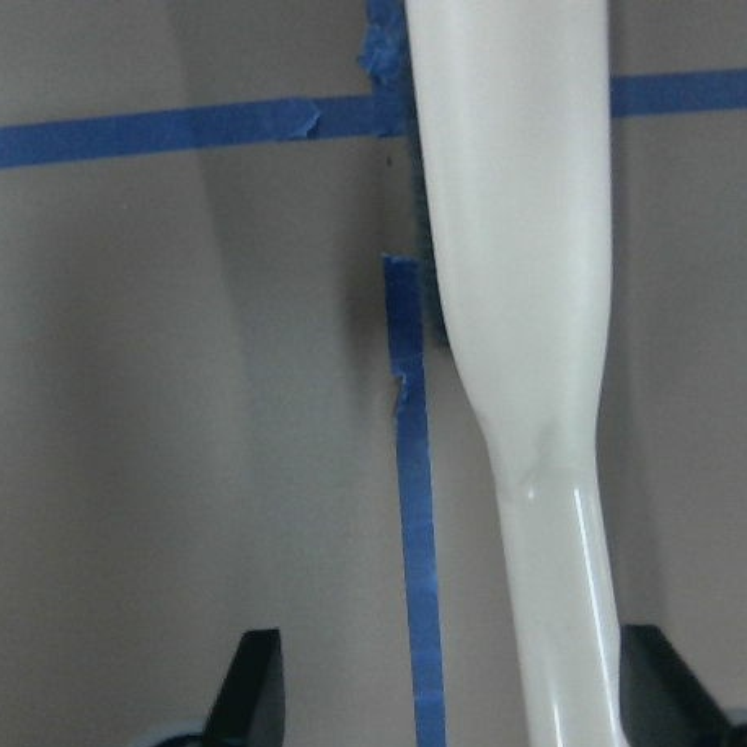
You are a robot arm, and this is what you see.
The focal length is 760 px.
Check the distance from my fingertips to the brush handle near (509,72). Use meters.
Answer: Roughly 0.124 metres.
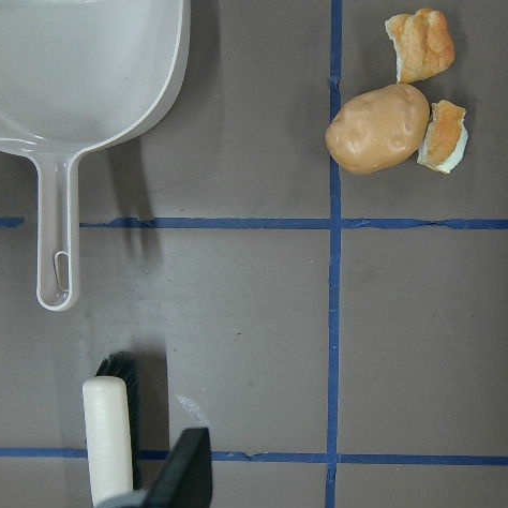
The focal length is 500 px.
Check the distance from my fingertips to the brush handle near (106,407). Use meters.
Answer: Roughly 0.361 metres.
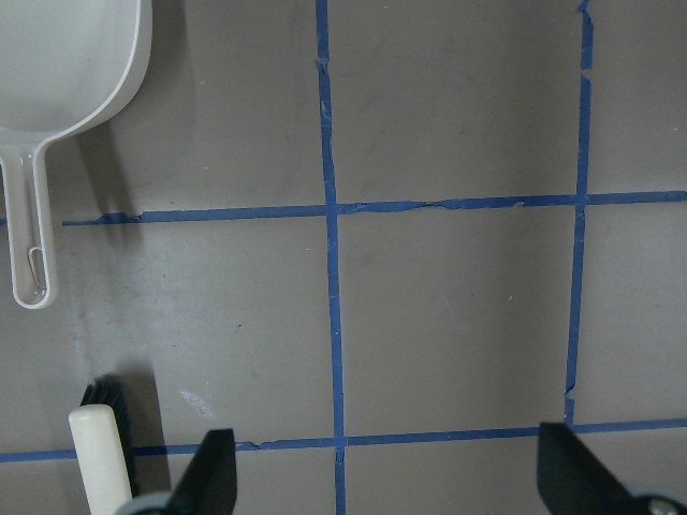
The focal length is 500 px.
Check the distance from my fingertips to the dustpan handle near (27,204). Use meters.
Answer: Roughly 0.360 metres.
